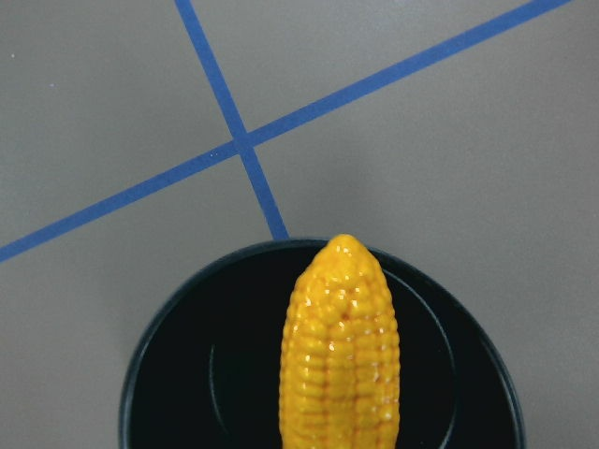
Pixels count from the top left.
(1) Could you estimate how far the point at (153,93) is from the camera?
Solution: 291 millimeters.
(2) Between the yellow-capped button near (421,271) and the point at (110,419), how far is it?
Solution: Not in this picture.
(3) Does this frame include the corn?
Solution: Yes.
